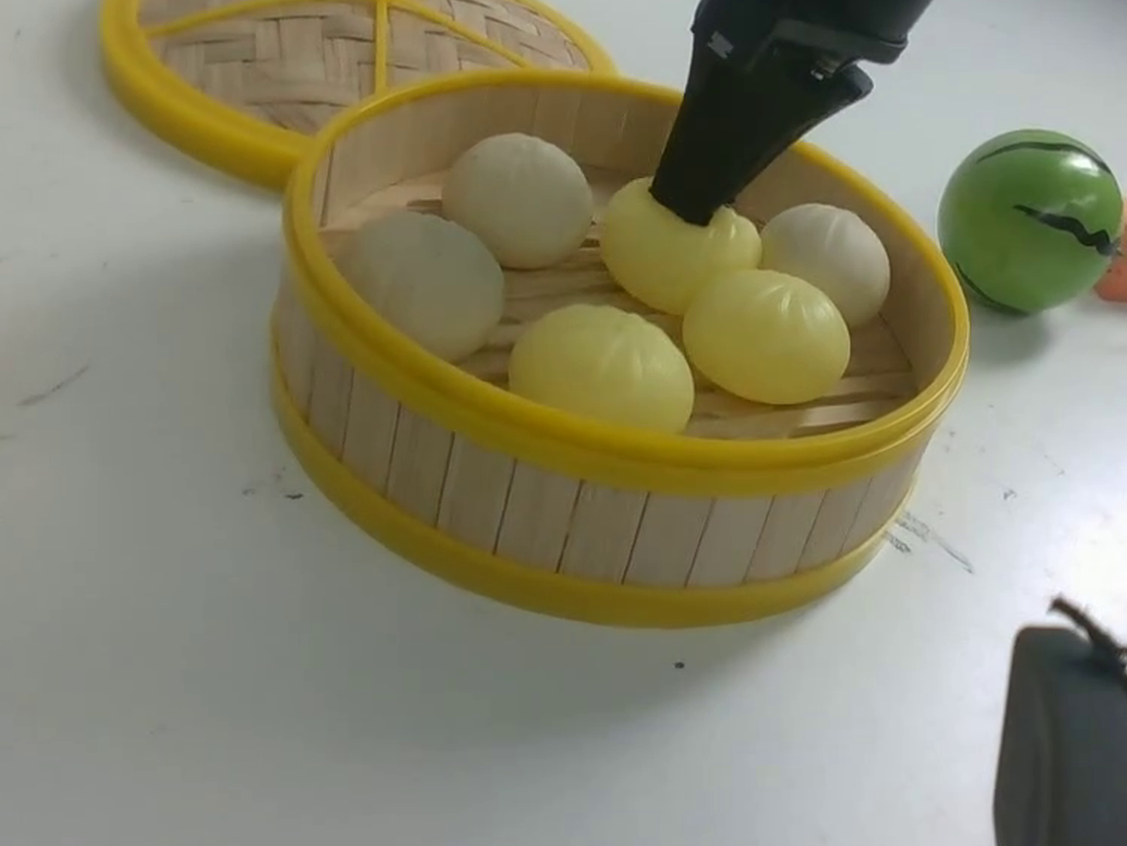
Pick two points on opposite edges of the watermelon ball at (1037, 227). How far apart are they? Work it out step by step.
Actual size ≈ 7.3 cm
Edges: (983, 146), (1081, 293)
Apparent size = √((1081 - 983)² + (293 - 146)²) = 177 px
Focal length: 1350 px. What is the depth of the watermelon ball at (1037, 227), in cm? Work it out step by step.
Distance = focal length × actual size / apparent size = 1350 × 7.3 / 177 = 55.7 cm
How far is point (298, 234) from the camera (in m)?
0.388
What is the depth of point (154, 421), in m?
0.404
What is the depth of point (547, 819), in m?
0.330
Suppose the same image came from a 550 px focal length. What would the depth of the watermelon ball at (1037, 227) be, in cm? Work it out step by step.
Distance = focal length × actual size / apparent size = 550 × 7.3 / 177 = 22.7 cm
